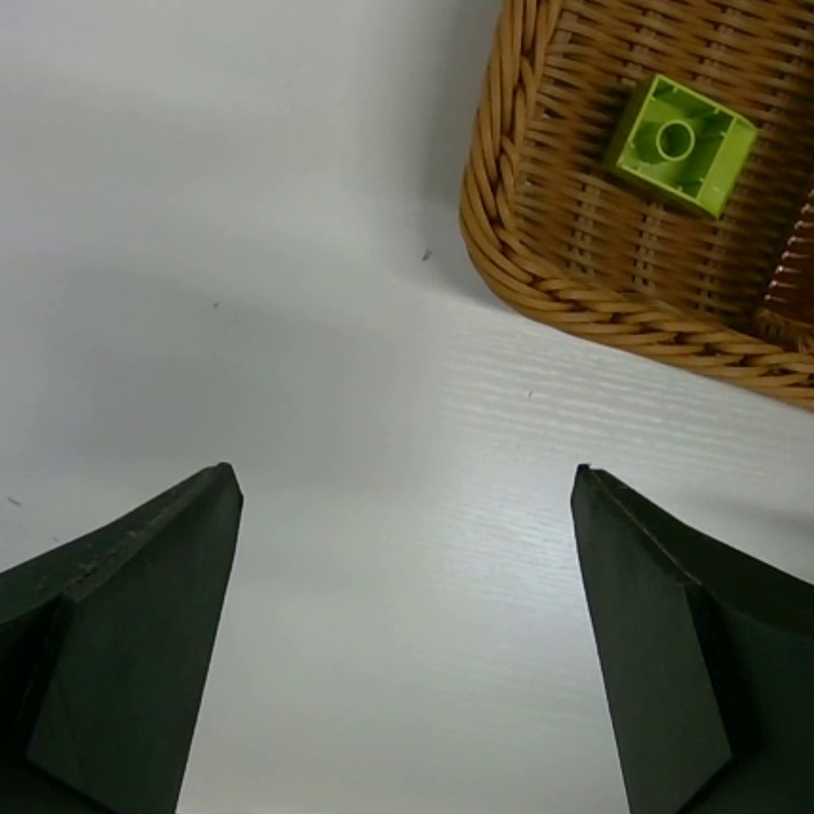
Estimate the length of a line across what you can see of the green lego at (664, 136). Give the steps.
Actual size ≈ 4.4 cm
Edge pixels: (624, 118), (739, 172)
Size in pixels = √((739 − 624)² + (172 − 118)²) = 127 px
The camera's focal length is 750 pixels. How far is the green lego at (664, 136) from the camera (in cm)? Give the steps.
Depth = focal length × actual size / size in pixels = 750 × 4.4 / 127 = 26.0 cm
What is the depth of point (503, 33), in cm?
20.5
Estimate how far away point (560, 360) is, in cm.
29.1
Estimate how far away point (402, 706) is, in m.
0.325
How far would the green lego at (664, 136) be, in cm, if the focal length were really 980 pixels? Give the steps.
Depth = focal length × actual size / size in pixels = 980 × 4.4 / 127 = 34.0 cm
